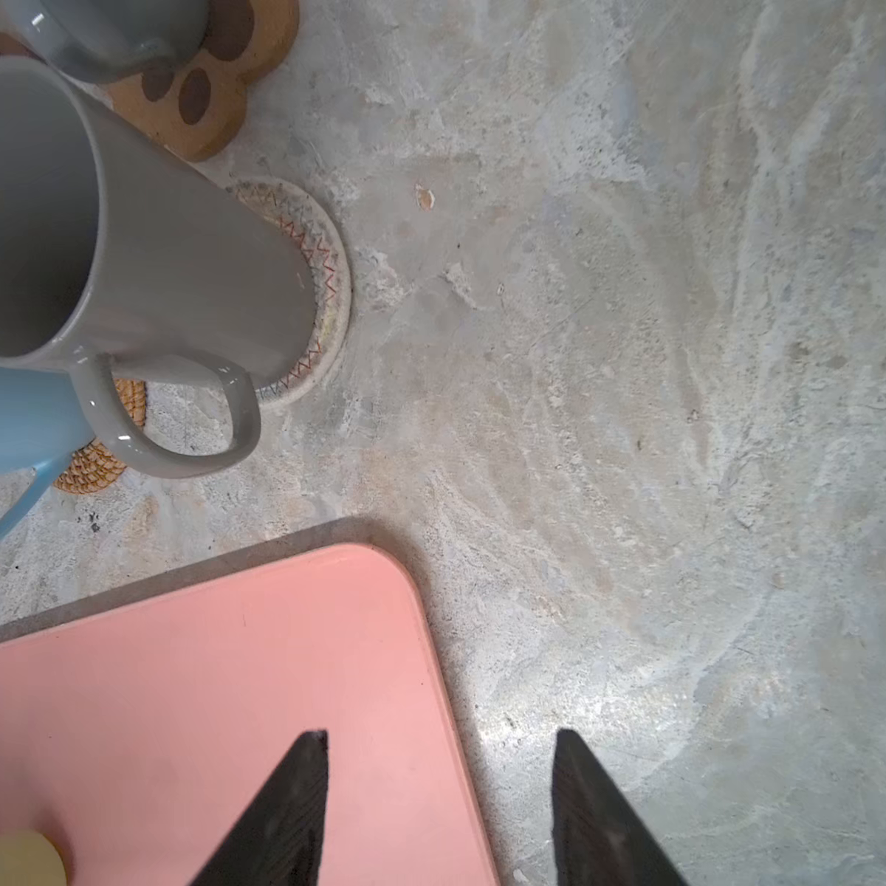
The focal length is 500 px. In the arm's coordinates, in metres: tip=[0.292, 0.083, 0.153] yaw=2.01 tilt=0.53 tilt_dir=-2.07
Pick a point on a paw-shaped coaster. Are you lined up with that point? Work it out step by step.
Paw-shaped coaster: at (206, 92)
Spot straight below the gripper: (523, 580)
Error right in the picture ≈ -0.159 m
Error up in the picture ≈ 0.227 m
Picture right, in the arm's axes = (cos(yaw), sin(yaw)) = (cos(2.01), sin(2.01)) = (-0.425, 0.905)
Picture up, in the arm's axes = (-sin(yaw), cos(yaw)) = (-0.905, -0.425)
Move = error right · picture right + error up · picture up = -0.159 · (-0.425, 0.905) + 0.227 · (-0.905, -0.425) = (-0.138, -0.240) m
New position = tip + move = (0.292, 0.083) + (-0.138, -0.240) = (0.154, -0.157) m
Length of the move = √((-0.138)² + (-0.240)²) = 0.277 m
Lined up (within 0.02 m)? 0.277 ≥ 0.02, so no
